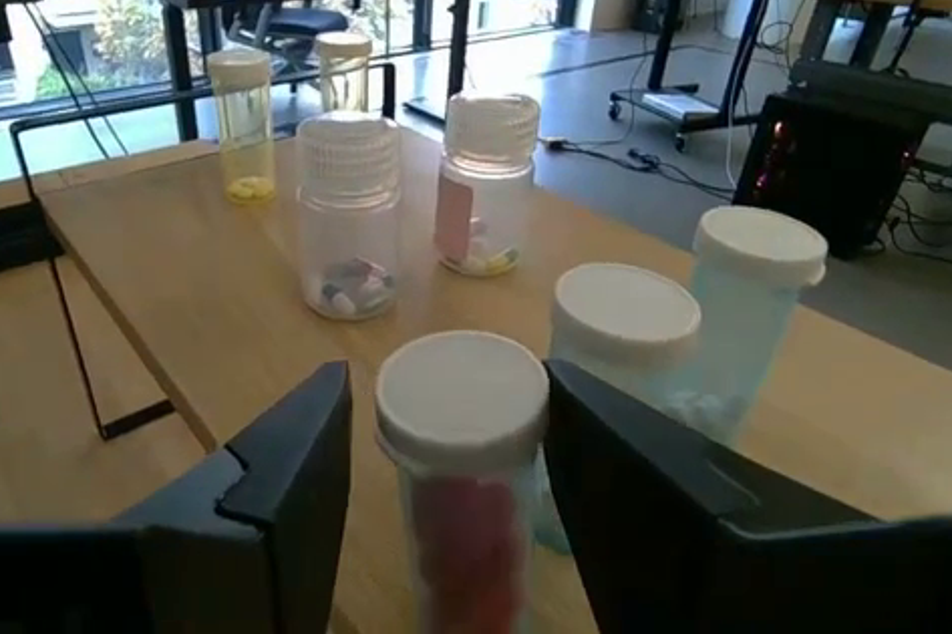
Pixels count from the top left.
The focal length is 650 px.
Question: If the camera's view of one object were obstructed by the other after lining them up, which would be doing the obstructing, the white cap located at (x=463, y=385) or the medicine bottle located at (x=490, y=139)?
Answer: the white cap

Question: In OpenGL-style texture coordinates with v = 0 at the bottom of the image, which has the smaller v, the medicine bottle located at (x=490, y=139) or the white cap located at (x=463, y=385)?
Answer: the white cap

